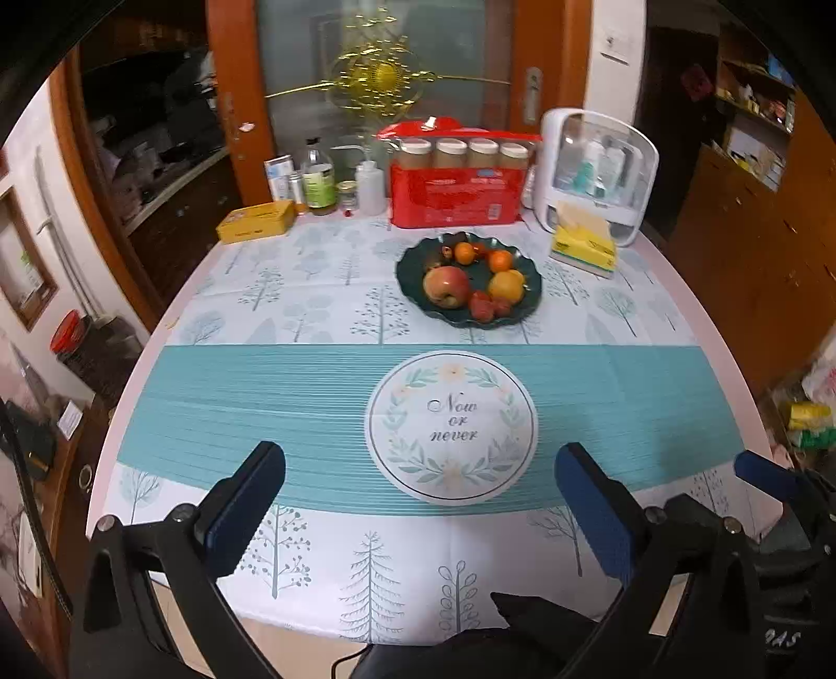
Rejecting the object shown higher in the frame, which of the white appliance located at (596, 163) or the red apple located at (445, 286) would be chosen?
The red apple.
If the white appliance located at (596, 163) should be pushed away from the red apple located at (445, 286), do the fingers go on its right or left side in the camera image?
Left.
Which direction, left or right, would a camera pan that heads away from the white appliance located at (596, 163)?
Left.
